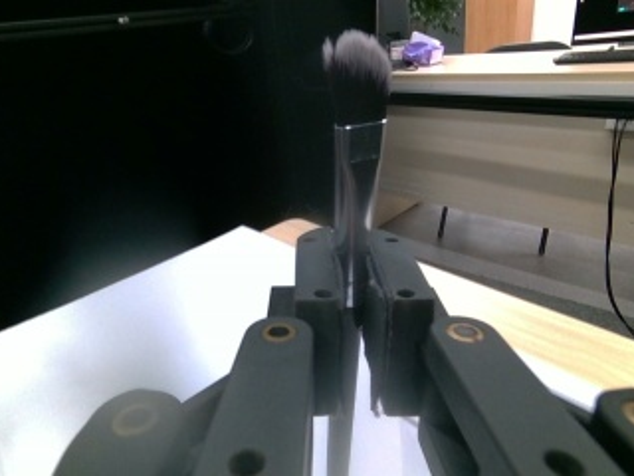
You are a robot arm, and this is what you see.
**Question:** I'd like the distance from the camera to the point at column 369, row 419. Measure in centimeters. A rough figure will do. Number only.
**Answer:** 33

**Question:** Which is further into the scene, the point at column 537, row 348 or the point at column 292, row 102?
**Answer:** point at column 292, row 102

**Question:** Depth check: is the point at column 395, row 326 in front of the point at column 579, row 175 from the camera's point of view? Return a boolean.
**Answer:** True

